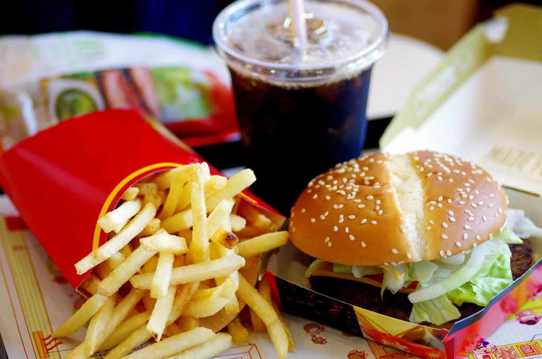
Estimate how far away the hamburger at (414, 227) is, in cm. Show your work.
Edges: (288, 234), (541, 234)
Actual size: about 12.7 cm
Size in pixels = 541 - 288 = 253 px
Focal length: about 2250 px
Distance from the camera = focal length * actual size / size in pixels = 2250 * 12.7 / 253 = 112.9 cm
